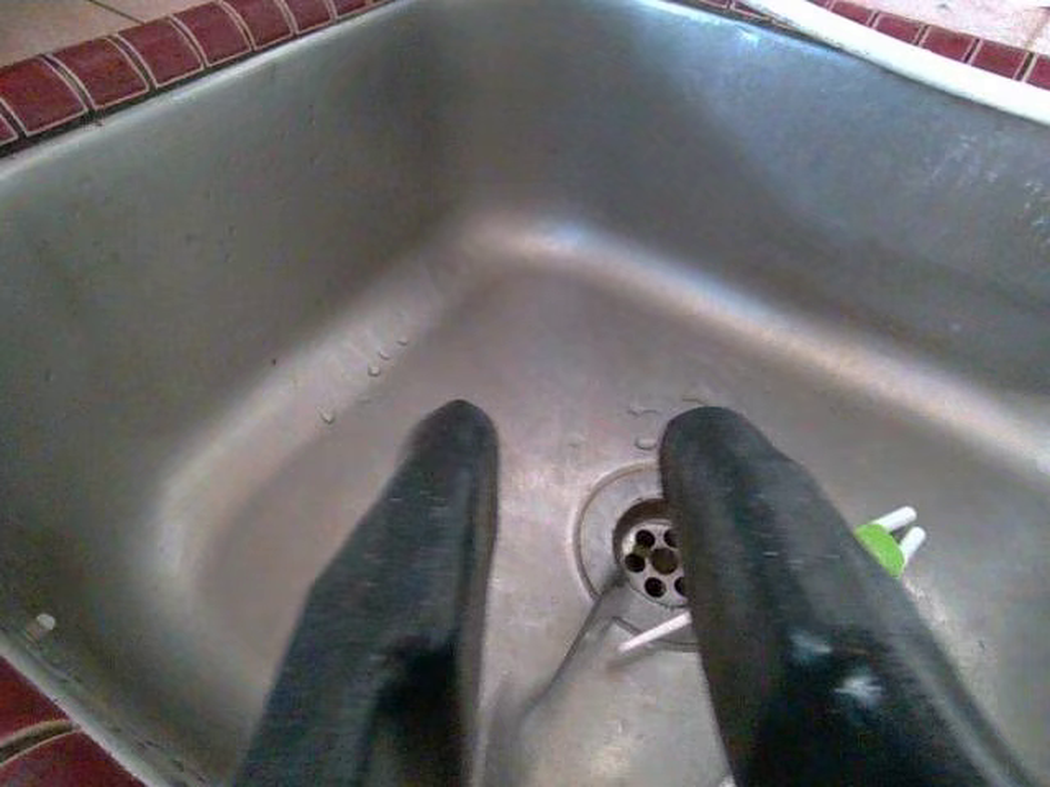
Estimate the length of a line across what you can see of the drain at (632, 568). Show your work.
Physical size ≈ 6.7 cm
Opposite edges: (605, 477), (650, 624)
Size in pixels = √((650 − 605)² + (624 − 477)²) = 154 px
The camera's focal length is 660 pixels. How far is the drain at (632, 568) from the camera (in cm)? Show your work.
Distance = focal length × physical size ÷ size in pixels = 660 × 6.7 ÷ 154 = 28.7 cm
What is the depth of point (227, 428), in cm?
27.7
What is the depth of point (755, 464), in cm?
7.6
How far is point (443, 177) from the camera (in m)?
0.335
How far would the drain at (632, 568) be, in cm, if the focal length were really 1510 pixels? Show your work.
Distance = focal length × physical size ÷ size in pixels = 1510 × 6.7 ÷ 154 = 65.7 cm
